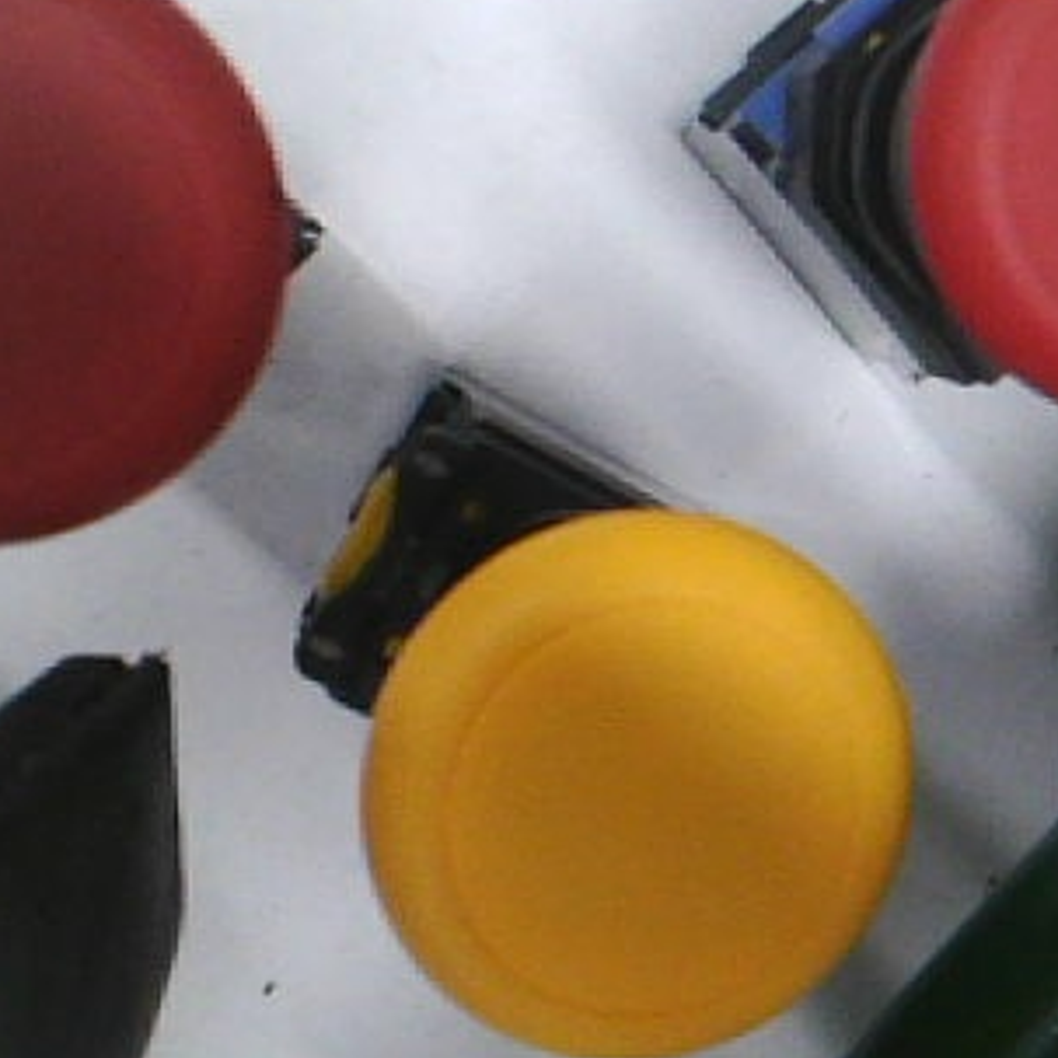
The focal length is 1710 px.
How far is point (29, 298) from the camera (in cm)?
10.3
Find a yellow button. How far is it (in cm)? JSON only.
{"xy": [637, 783], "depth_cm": 11.4}
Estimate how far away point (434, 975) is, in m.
0.116
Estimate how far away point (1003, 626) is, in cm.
20.1
